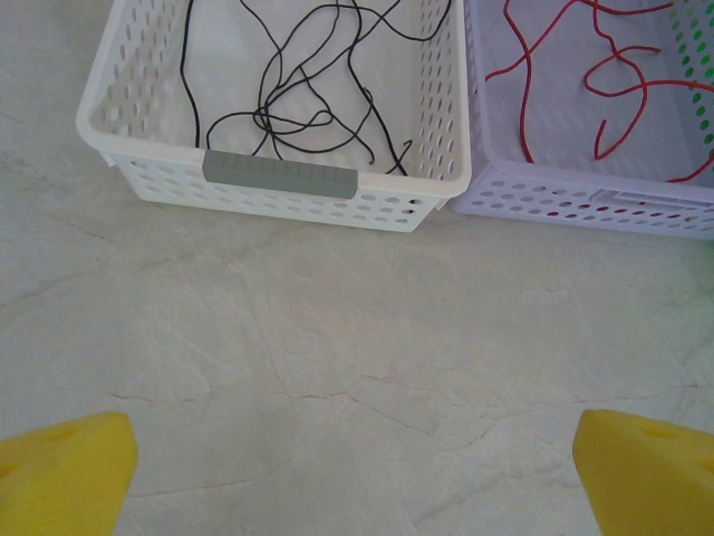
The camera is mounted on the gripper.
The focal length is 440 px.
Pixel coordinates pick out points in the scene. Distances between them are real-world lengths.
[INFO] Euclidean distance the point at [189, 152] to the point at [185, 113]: 12 centimeters
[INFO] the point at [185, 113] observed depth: 32 centimeters
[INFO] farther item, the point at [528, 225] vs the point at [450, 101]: The point at [528, 225]
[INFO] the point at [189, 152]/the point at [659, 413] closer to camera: The point at [189, 152]
